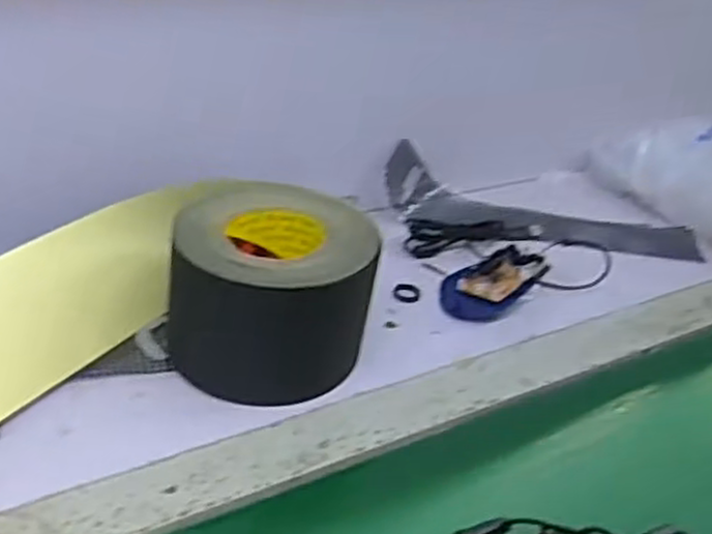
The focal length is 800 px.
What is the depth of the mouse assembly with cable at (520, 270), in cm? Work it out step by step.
Edges: (406, 250), (609, 254)
Physical size ≈ 19.3 cm
Size in the image = √((609 - 406)² + (254 - 250)²) = 203 px
Depth = focal length · physical size / size in the image = 800 · 19.3 / 203 = 76.1 cm
